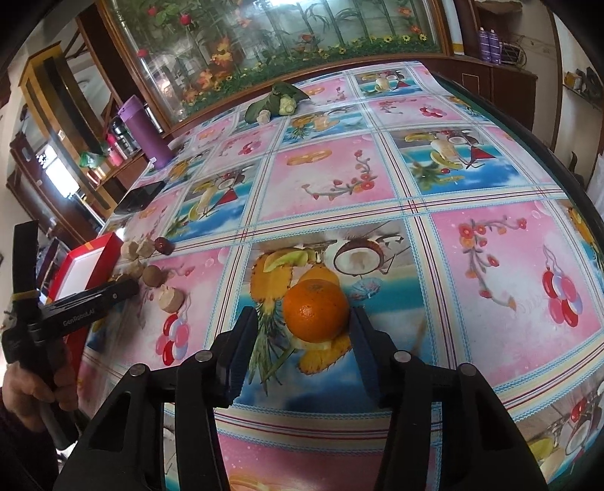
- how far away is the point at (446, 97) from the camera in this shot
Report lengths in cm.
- 28.2 centimeters
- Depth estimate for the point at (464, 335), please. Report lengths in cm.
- 9.6 centimeters
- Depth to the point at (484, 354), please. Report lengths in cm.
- 8.4 centimeters
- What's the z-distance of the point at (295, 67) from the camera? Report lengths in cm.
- 98.0 centimeters
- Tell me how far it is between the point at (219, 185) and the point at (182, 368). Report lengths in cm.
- 26.3 centimeters
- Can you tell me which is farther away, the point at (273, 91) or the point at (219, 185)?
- the point at (273, 91)
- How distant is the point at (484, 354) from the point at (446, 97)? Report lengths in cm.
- 41.8 centimeters
